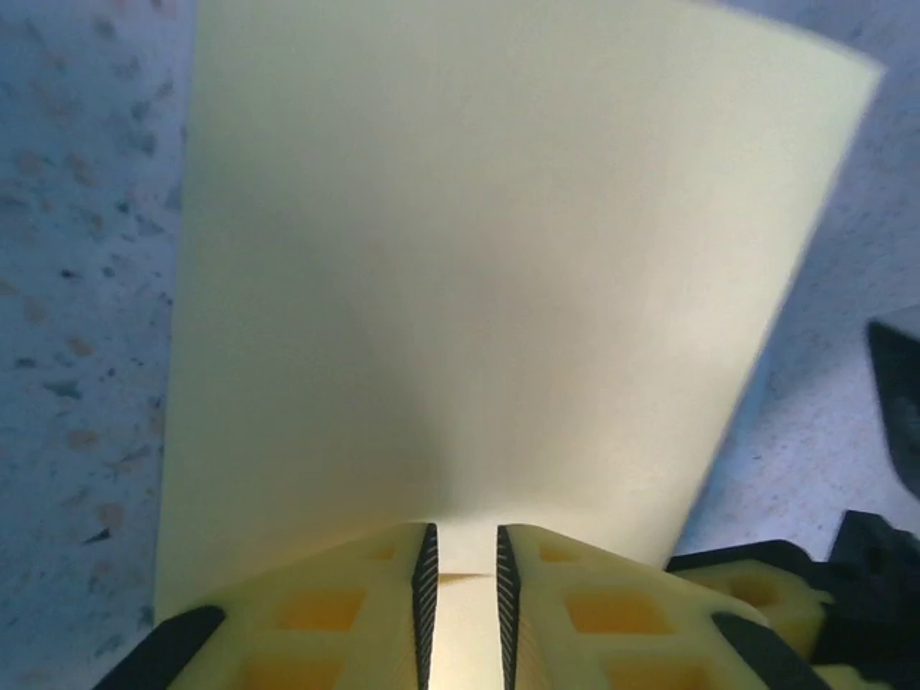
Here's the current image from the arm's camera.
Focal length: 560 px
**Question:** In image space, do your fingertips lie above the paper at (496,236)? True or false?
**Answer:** False

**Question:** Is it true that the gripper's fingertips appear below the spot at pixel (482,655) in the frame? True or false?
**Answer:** False

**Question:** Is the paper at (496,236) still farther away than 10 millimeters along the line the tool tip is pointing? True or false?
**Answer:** True

